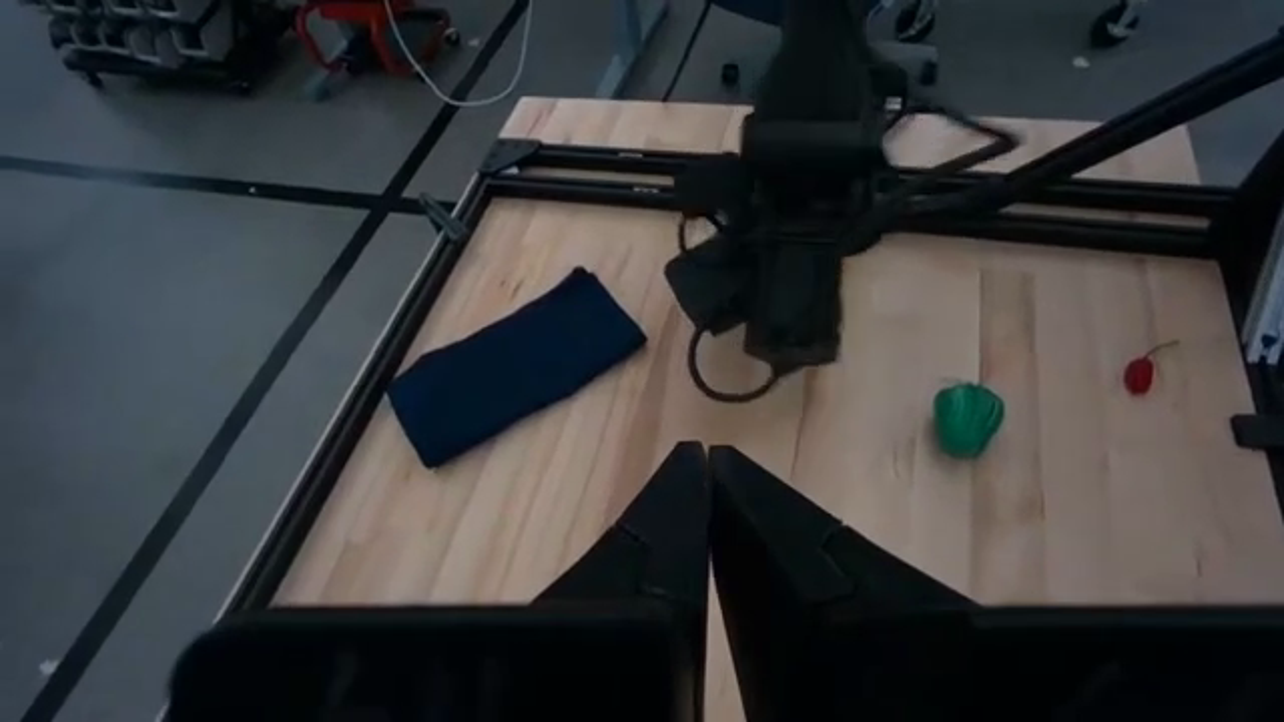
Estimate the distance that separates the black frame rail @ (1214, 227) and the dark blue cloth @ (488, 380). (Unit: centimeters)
66.8
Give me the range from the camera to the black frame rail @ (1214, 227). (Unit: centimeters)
57.5
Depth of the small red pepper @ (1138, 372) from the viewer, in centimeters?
52.2
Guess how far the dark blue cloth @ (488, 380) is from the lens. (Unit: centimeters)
59.8
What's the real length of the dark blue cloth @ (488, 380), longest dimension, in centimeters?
22.4
